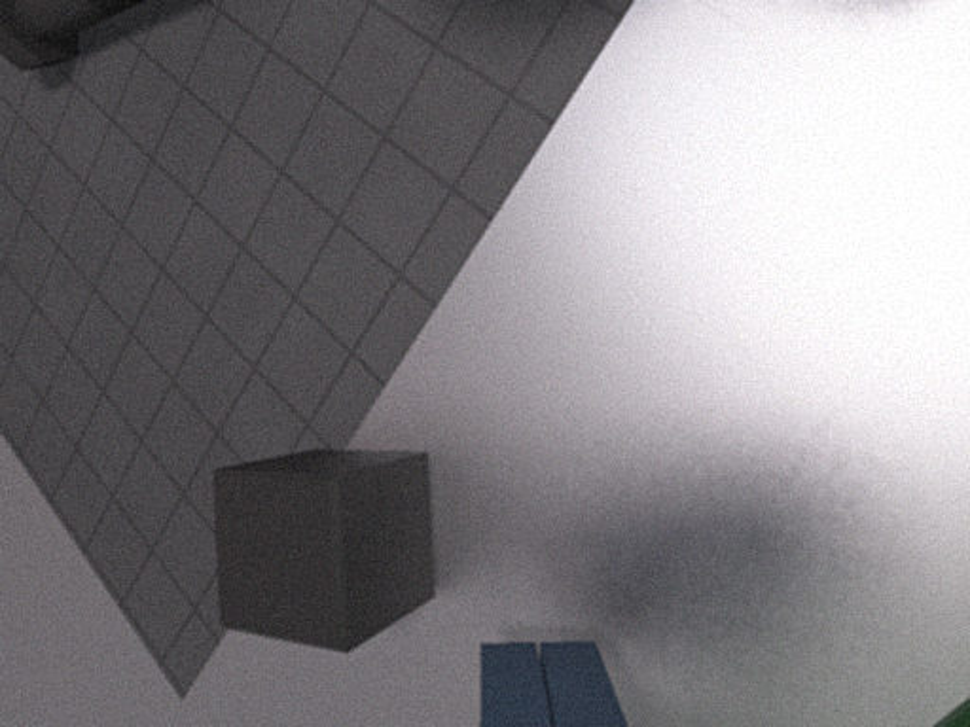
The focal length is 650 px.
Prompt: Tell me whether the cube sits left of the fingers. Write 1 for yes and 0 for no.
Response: 1

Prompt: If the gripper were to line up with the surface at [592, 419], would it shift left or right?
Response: right

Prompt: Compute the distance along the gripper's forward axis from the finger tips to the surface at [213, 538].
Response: around 2.7 inches

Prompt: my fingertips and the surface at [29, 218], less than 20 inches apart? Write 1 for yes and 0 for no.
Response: 1

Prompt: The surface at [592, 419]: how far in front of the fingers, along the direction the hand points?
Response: around 0.5 inches

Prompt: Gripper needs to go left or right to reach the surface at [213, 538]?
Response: left

